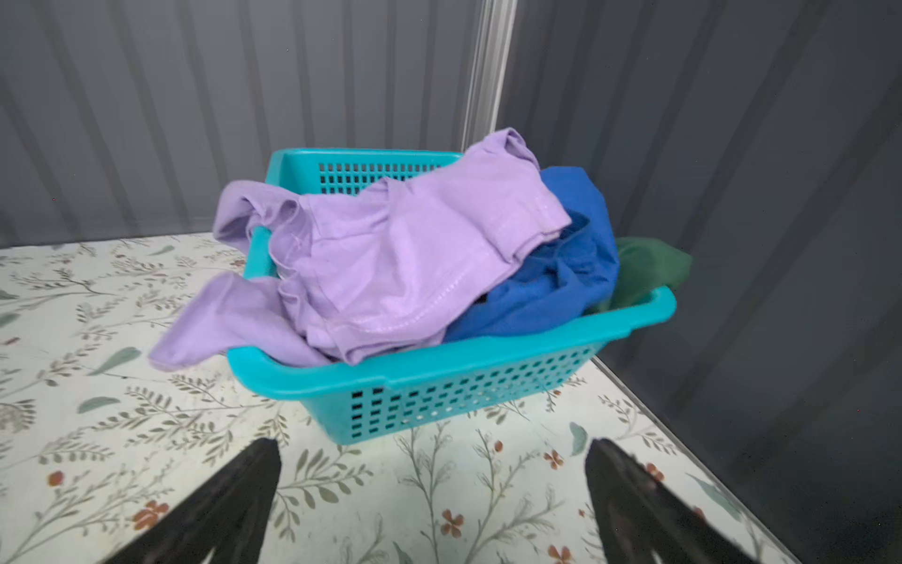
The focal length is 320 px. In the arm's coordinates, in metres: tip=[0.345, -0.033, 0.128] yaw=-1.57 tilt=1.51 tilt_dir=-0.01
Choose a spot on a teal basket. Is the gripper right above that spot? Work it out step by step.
Teal basket: pixel (368, 412)
Where the gripper would land: below the picture
Gap right in the picture ~ -0.030 m
Gap up in the picture ~ 0.063 m
Picture right, in the arm's axes = (cos(yaw), sin(yaw)) = (cos(-1.57), sin(-1.57)) = (0.001, -1.000)
Picture up, in the arm's axes = (-sin(yaw), cos(yaw)) = (1.000, 0.001)
Move = gap right * picture right + gap up * picture up = -0.030 * (0.001, -1.000) + 0.063 * (1.000, 0.001) = (0.063, 0.030) m
New position = tip + move = (0.345, -0.033) + (0.063, 0.030) = (0.408, -0.003) m
Distance to move = sqrt(0.063**2 + 0.030**2) = 0.070 m
Lined up (within 0.02 m)? 0.070 >= 0.02, so no
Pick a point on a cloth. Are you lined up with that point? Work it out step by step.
Cloth: pixel (386, 259)
Where the gripper would land: below the picture
Gap right in the picture ~ -0.027 m
Gap up in the picture ~ 0.107 m
Picture right, in the arm's axes = (cos(yaw), sin(yaw)) = (cos(-1.57), sin(-1.57)) = (0.001, -1.000)
Picture up, in the arm's axes = (-sin(yaw), cos(yaw)) = (1.000, 0.001)
Move = gap right * picture right + gap up * picture up = -0.027 * (0.001, -1.000) + 0.107 * (1.000, 0.001) = (0.107, 0.027) m
New position = tip + move = (0.345, -0.033) + (0.107, 0.027) = (0.452, -0.006) m
Distance to move = sqrt(0.107**2 + 0.027**2) = 0.110 m
Lined up (within 0.02 m)? 0.110 >= 0.02, so no
